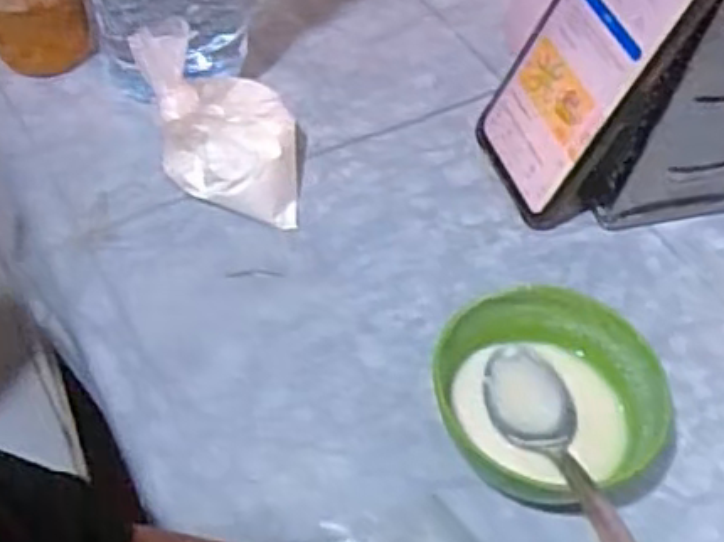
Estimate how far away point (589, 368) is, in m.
0.415
